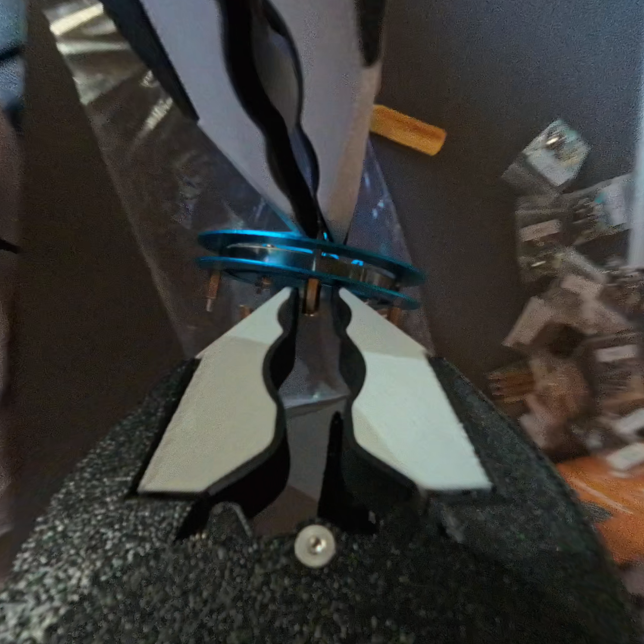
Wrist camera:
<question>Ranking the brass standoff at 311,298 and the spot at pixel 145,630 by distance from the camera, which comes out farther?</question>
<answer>Probably the brass standoff at 311,298.</answer>
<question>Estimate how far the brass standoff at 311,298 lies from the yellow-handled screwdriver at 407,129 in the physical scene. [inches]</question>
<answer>~6.7 in</answer>
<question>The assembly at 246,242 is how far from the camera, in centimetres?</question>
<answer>The camera is 14.2 cm from the assembly at 246,242.</answer>
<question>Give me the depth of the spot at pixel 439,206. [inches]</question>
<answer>The spot at pixel 439,206 sits about 10.1 in away.</answer>
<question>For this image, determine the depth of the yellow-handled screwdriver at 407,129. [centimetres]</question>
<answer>The camera is 23.8 cm from the yellow-handled screwdriver at 407,129.</answer>
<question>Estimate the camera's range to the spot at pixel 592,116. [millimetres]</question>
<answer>The spot at pixel 592,116 sits about 262 mm away.</answer>
